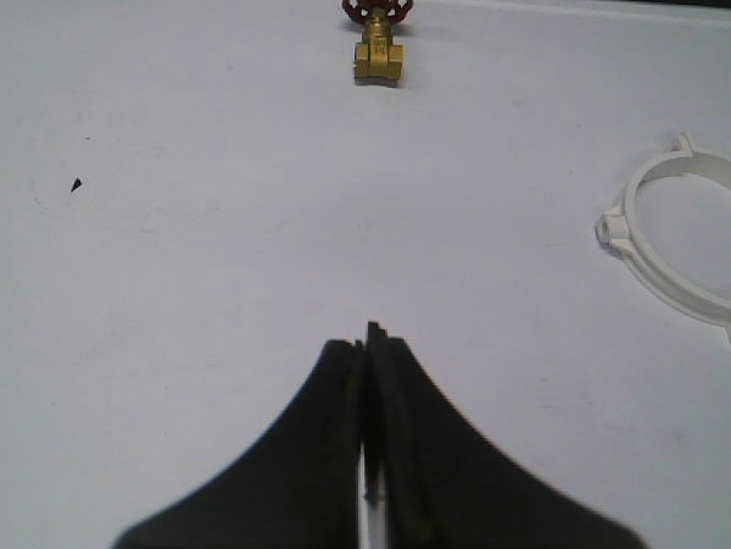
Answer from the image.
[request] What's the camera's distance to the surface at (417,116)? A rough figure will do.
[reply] about 43 cm
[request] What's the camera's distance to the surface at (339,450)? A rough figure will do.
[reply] about 8 cm
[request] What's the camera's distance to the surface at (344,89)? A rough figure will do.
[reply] about 43 cm
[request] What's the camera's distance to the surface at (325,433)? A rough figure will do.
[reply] about 9 cm
